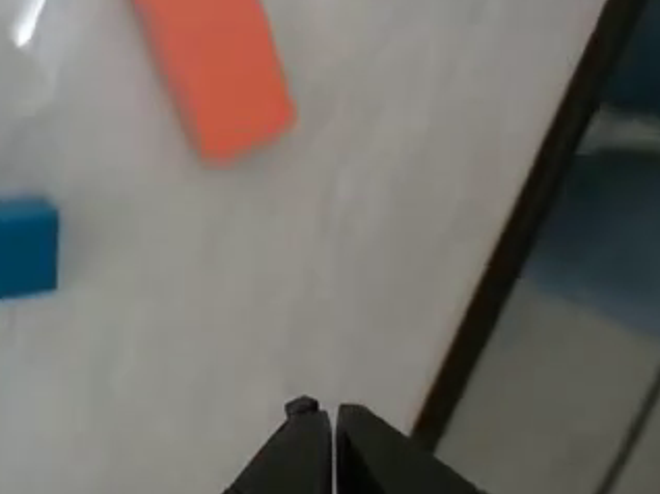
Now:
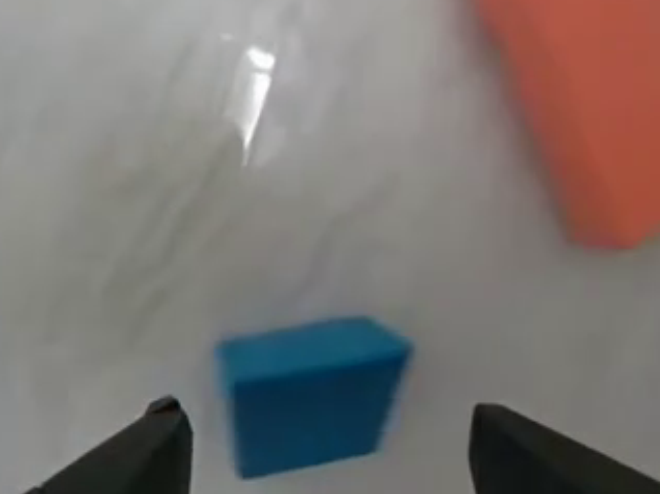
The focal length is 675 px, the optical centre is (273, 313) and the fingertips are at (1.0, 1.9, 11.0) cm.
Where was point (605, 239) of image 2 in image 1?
[208, 151]
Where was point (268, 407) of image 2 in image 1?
out of view
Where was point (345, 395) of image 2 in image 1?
[23, 244]
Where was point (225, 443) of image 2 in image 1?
out of view
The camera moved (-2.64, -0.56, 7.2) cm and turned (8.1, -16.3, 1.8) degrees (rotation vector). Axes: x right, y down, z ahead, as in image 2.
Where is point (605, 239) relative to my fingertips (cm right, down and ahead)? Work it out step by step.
In image 1: (208, 151)
Lens distortion: small
Corrected for the turn = (208, 151) rotated by (-8.1, 16.3, -1.8) degrees = (398, 248)
Parallax in x = 398 - 605 = -207 px
Pixels from centre = 398 - 273 = 125 px
Depth = (focal length * move right - pixels from centre * move ahead) / parallax = (675 * (-2.64) - 125 * 7.2) / (-207) = (-1782 - 900) / (-207) = -2682 / (-207) = 13.0 cm
Right of the camera = (x - centre x) * depth / focal length = (605 - 273) * 13.0 / 675 = 6.4 cm
Down from the camera = (y - centre y) * depth / focal length = (239 - 313) * 13.0 / 675 = -1.4 cm
From the fingertips = (right, down, depth) - fingertips = (6.4, -1.4, 13.0) - (1.0, 1.9, 11.0) = (5.4, -3.3, 2.0) cm
Between the fingers? no
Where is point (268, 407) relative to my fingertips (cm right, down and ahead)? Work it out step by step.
In image 1: out of view, so can't triangulate
Depth ≈ 12.4 cm
Right of the camera = (x - centre x) * depth / focal length = (268 - 273) * 12.4 / 675 = -0.1 cm
Down from the camera = (y - centre y) * depth / focal length = (407 - 313) * 12.4 / 675 = 1.7 cm
From the fingertips = (right, down, depth) - fingertips = (-0.1, 1.7, 12.4) - (1.0, 1.9, 11.0) = (-1.1, -0.2, 1.4) cm
Between the fingers? maybe
